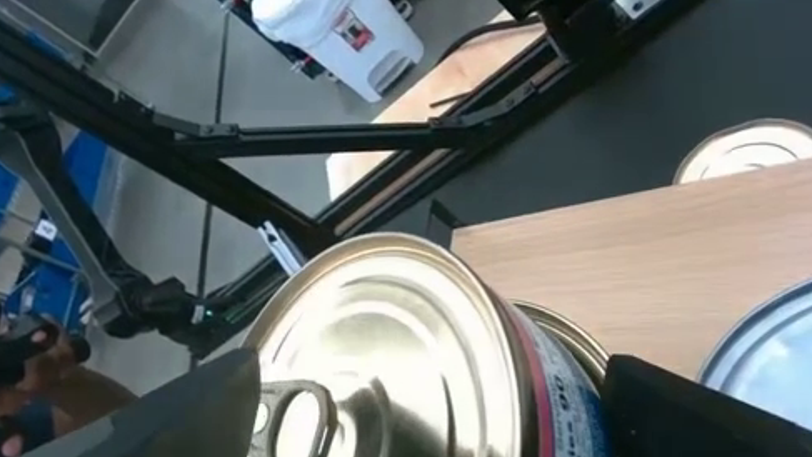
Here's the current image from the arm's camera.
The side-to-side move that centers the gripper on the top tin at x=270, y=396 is 34 mm to the left.
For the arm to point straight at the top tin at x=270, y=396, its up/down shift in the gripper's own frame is 5 mm down.
